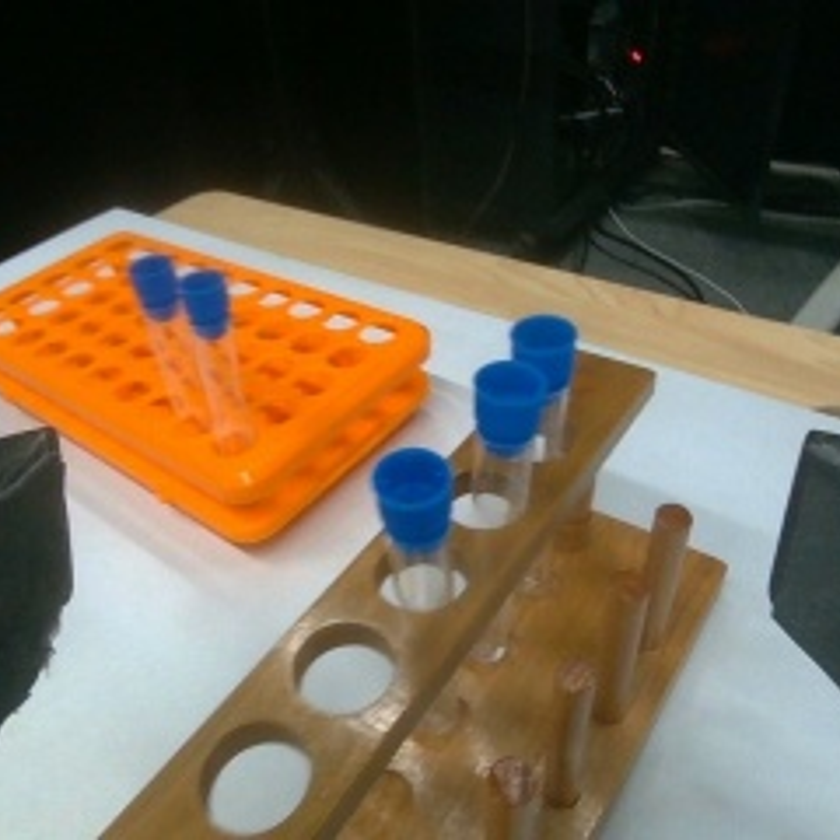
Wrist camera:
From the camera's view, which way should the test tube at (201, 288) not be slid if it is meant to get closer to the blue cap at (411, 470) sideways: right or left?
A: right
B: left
B
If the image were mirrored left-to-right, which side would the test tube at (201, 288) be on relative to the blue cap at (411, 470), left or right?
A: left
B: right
B
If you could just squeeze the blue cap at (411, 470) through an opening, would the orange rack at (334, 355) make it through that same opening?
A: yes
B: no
B
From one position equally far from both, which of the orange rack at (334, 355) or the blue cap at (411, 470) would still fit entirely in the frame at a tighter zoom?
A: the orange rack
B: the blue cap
B
